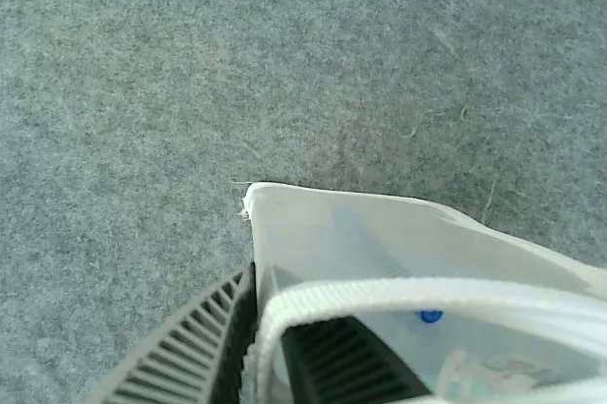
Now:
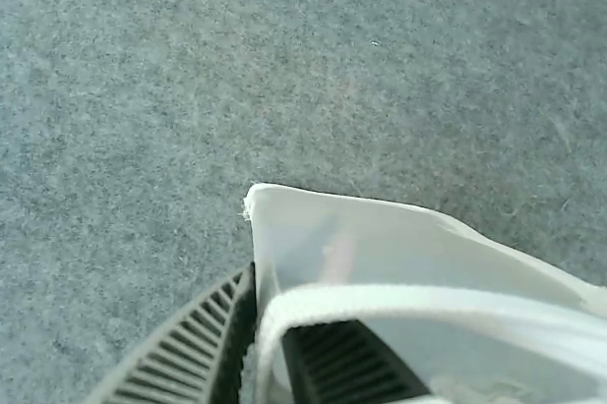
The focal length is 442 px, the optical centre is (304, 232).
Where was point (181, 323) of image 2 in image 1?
on the gripper
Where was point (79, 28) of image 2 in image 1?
out of view
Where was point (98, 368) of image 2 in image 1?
[47, 392]
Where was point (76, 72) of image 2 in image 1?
out of view
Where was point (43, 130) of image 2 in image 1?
out of view
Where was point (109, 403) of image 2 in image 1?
on the gripper
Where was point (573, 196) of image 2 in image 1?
[476, 102]
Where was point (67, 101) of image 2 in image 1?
out of view
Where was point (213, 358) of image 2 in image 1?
on the gripper
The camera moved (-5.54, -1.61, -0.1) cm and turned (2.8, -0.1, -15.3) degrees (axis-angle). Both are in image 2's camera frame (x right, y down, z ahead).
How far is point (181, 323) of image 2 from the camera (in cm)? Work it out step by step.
Same point in image 1: it moves with the camera, so can't triangulate
Depth by eye: about 10.8 cm
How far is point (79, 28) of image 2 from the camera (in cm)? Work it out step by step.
Same point in image 1: out of view, so can't triangulate
Depth by eye: about 31.2 cm
